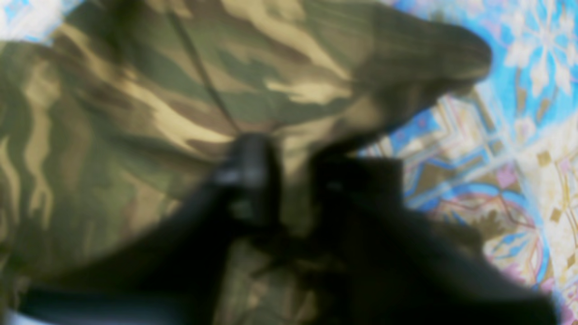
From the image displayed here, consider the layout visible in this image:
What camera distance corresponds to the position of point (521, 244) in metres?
0.134

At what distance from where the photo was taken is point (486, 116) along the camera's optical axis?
128 millimetres

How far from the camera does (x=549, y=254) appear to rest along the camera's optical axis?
13.4 cm

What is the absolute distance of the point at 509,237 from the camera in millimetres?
134

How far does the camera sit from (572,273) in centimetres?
13.4

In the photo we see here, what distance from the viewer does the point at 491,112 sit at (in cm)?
12.8

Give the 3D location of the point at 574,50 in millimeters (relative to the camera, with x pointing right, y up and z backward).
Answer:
(149, 58, -125)

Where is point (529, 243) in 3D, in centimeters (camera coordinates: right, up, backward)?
(13.2, -4.4, -13.4)

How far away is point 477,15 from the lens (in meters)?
0.125

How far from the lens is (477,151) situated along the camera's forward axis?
13.0 cm

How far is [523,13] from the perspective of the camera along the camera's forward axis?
0.410 feet
